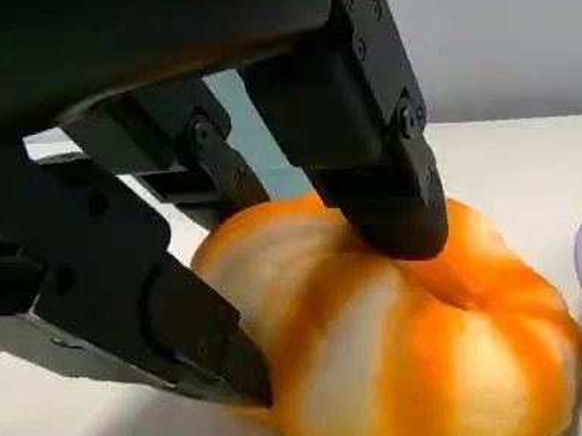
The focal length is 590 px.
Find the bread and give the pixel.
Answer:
(404, 372)

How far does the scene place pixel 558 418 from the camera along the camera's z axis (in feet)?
0.428

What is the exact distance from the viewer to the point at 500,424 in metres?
0.126

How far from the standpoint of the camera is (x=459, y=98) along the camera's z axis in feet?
1.558

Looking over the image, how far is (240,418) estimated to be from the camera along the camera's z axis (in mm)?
162

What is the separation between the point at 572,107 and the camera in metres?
0.446

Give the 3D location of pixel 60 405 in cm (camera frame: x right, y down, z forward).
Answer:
(-6.6, 5.4, 17.9)

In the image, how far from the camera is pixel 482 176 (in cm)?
31.2

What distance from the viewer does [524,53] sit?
441 millimetres

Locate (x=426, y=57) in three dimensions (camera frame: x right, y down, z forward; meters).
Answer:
(0.111, -0.132, 0.469)

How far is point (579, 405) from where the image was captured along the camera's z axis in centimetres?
14.4

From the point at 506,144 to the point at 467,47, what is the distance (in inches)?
5.03
